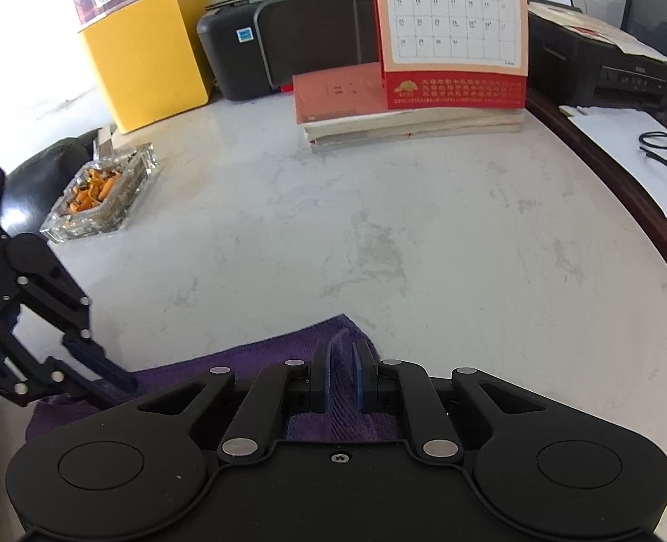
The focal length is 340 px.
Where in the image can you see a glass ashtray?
(103, 197)

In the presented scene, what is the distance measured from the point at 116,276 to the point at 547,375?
377 mm

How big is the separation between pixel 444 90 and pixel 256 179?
0.230 metres

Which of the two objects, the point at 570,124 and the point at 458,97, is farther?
the point at 570,124

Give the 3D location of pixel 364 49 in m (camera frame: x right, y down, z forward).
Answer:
(0.046, -0.332, 0.434)

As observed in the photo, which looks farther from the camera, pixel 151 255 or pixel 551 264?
pixel 151 255

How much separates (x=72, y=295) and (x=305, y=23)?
1.455ft

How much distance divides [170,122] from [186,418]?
58.8 centimetres

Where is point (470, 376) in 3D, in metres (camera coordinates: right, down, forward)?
(0.038, 0.030, 0.087)

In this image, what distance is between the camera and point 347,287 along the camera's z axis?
24.9 cm

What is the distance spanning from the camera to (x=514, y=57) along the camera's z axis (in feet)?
0.934

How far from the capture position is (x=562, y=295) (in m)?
0.217

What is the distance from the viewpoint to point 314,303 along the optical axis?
245 mm

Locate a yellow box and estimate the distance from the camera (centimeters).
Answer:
[144, 56], 42.1 centimeters

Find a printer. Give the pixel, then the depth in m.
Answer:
[289,38], 0.406 m

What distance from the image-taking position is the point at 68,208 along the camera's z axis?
0.356 meters

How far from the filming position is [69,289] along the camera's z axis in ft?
0.614

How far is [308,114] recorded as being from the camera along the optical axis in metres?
0.363

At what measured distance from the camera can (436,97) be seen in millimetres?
335

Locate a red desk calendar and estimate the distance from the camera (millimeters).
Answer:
(453,38), 283 millimeters

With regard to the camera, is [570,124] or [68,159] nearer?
[570,124]
